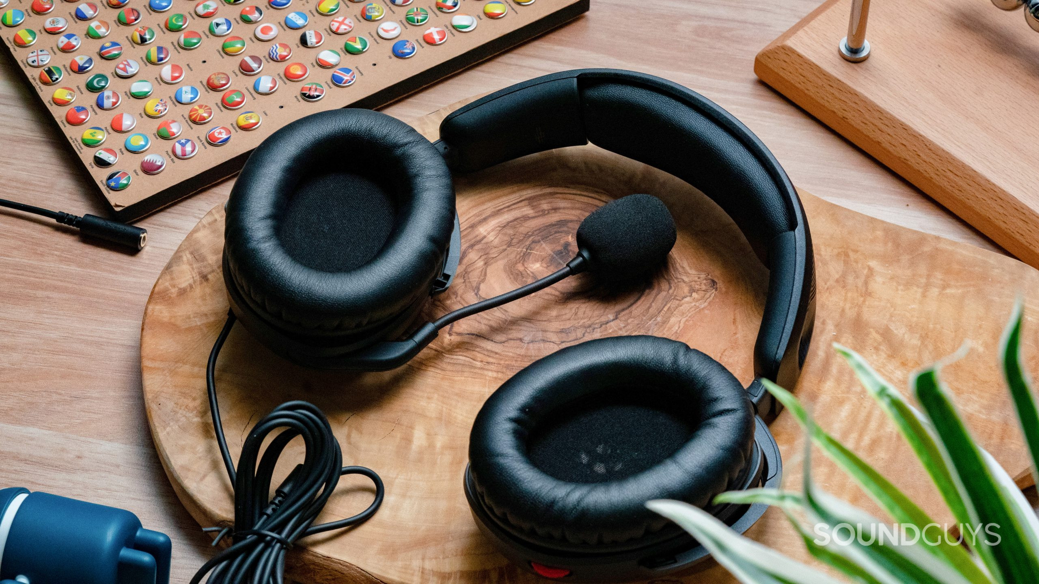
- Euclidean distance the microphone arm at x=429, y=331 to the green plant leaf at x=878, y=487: 21.6 centimeters
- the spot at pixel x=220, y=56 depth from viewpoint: 61.2 centimeters
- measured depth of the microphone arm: 51.2 centimeters
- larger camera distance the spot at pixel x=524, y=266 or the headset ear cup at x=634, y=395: the spot at pixel x=524, y=266
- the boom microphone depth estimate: 52.3 centimeters
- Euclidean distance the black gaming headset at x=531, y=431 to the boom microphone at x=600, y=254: 9.1 centimeters
